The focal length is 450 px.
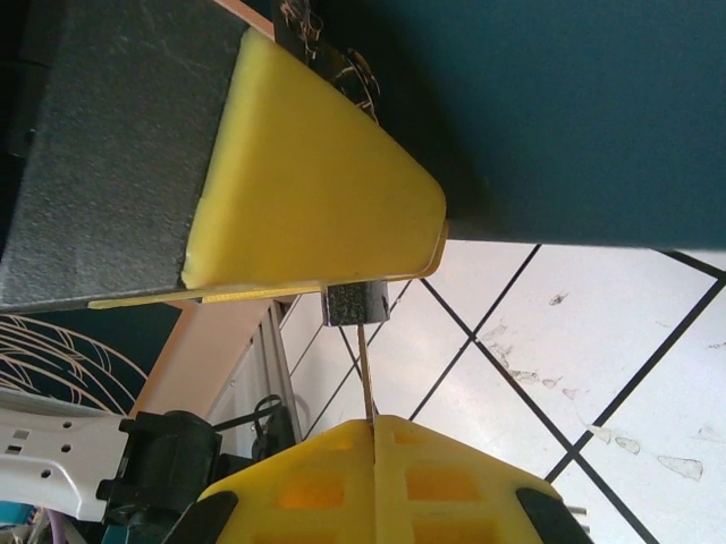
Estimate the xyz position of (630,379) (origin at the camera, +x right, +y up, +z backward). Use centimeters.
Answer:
(12.0, -4.6, -19.9)

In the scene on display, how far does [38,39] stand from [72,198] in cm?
2.8

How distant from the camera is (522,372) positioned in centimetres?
24.9

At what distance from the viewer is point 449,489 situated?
0.071 meters

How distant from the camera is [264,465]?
71mm

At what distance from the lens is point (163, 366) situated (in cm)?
67.4

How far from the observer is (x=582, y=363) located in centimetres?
22.2

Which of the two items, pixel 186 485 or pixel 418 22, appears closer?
pixel 418 22

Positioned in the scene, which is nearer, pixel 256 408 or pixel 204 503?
pixel 204 503

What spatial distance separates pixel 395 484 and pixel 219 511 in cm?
2.4

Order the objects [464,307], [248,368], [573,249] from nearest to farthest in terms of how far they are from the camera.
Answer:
[573,249], [464,307], [248,368]

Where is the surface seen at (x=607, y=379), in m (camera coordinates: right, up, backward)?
(0.114, -0.048, -0.208)

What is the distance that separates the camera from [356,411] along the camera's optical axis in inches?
14.66

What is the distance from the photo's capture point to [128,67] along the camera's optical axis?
0.198 feet

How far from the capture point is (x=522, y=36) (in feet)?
0.158

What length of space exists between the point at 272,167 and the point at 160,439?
35.7 centimetres

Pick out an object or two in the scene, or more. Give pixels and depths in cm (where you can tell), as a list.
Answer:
- small dark-grey block (354, 303): 7.9 cm
- key (364, 374)

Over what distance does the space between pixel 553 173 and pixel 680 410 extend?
0.566 ft
